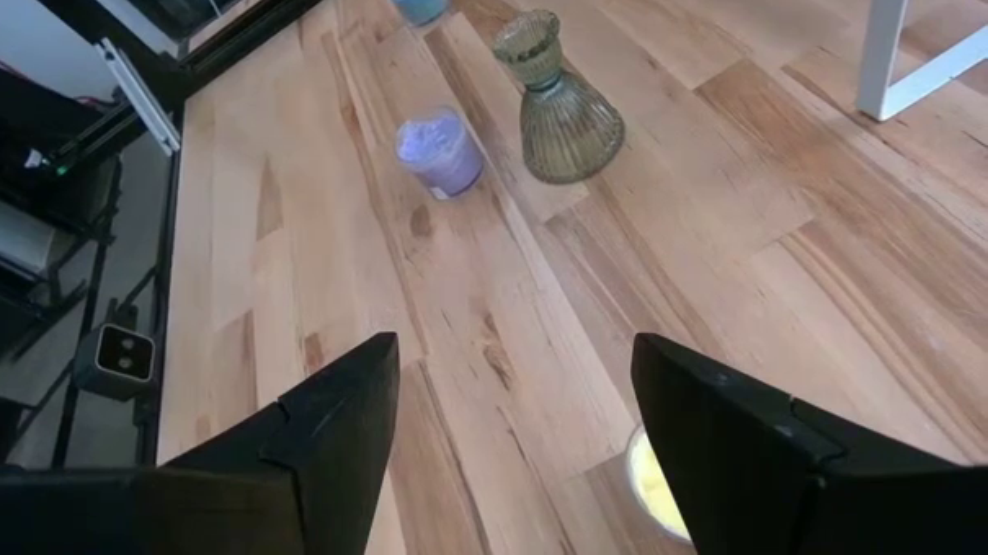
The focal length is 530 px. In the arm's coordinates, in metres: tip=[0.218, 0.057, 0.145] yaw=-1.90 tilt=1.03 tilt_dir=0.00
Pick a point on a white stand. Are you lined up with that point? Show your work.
White stand: pixel (884, 98)
Spot straight below the gripper: (678, 489)
Offset right in the image ~ 0.133 m
Offset up in the image ~ 0.166 m
Image right, in the arm's axes = (cos(yaw), sin(yaw)) = (cos(-1.90), sin(-1.90)) = (-0.323, -0.946)
Image up, in the arm's axes = (-sin(yaw), cos(yaw)) = (0.946, -0.323)
Move = offset right * image right + offset up * image up = 0.133 * (-0.323, -0.946) + 0.166 * (0.946, -0.323) = (0.114, -0.179) m
Target = tip + move = (0.218, 0.057) + (0.114, -0.179) = (0.332, -0.122) m
Distance to move = sqrt(0.114**2 + (-0.179)**2) = 0.212 m
Lined up (within 0.02 m)? 0.212 >= 0.02, so no
